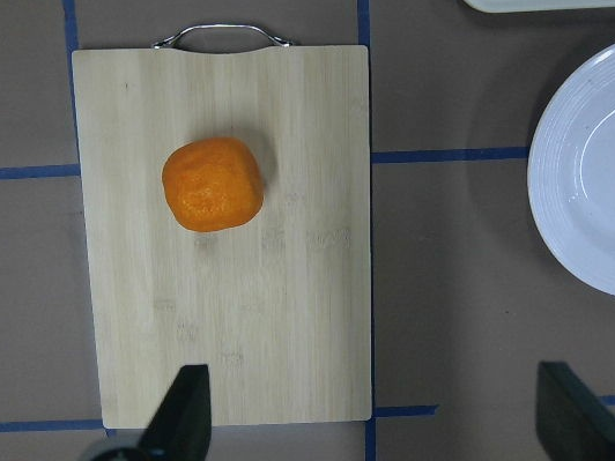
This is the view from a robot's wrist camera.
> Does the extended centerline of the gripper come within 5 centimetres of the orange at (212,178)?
No
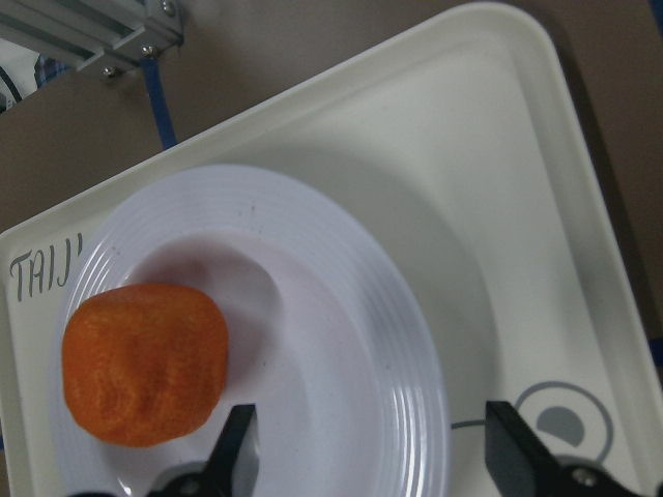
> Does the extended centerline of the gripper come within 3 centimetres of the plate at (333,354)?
Yes
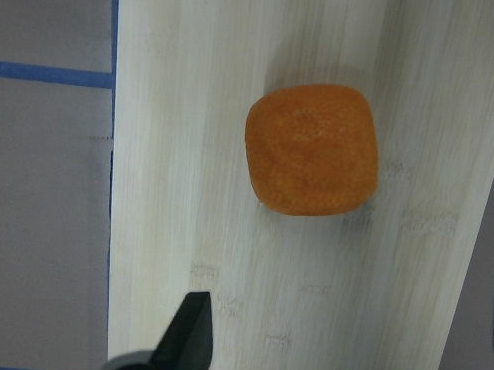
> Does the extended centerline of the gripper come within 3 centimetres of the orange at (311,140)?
No
